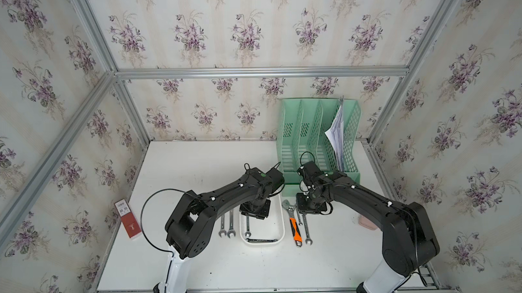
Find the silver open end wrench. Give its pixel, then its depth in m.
(308, 239), 0.893 m
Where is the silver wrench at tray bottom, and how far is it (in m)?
(250, 240), 0.892 m
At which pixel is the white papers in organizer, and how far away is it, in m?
(335, 132), 0.883 m
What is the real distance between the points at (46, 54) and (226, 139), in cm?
77.2
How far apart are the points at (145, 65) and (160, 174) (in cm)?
46.7
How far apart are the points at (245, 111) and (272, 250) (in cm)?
64.8
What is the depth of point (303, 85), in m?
1.045
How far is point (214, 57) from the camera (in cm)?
94.7
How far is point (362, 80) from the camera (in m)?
1.031
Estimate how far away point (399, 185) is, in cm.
107.9
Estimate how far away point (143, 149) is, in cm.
124.1
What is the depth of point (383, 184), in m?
1.090
